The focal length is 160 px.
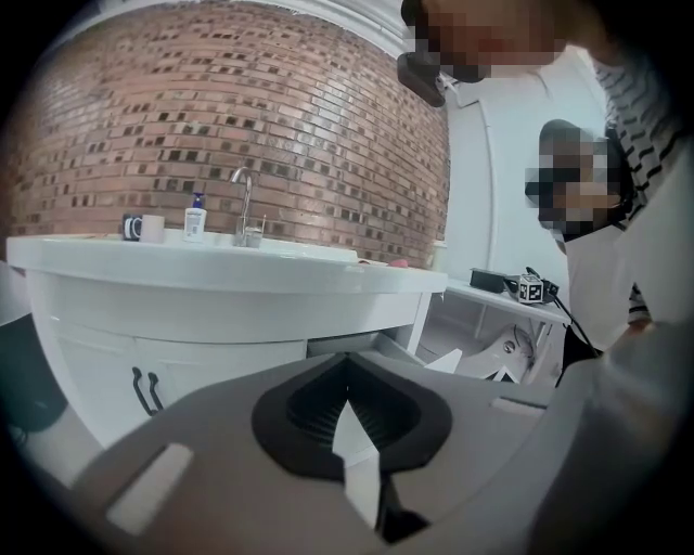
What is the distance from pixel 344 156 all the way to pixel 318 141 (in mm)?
145

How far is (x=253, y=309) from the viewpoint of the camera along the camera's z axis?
0.688 ft

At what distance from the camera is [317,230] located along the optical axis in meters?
0.718

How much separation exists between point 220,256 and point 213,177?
0.588 m

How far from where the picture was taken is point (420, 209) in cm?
103.9

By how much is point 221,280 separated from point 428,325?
121.8cm

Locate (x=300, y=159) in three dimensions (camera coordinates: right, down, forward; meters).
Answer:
(-0.203, -0.501, 0.610)

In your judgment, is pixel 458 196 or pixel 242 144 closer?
pixel 242 144

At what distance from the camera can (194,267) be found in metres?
0.144

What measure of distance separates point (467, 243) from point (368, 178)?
90.0 cm

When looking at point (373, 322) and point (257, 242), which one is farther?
point (257, 242)

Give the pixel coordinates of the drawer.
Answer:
(364,346)

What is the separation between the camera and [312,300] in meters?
0.251

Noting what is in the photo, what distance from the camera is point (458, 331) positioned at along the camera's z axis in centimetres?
100.3

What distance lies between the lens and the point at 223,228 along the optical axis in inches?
20.69

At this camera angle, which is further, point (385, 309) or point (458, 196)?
point (458, 196)

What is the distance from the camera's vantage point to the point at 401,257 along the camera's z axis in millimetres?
1030

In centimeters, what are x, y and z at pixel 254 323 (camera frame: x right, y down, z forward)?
(-13.6, 7.1, 21.5)
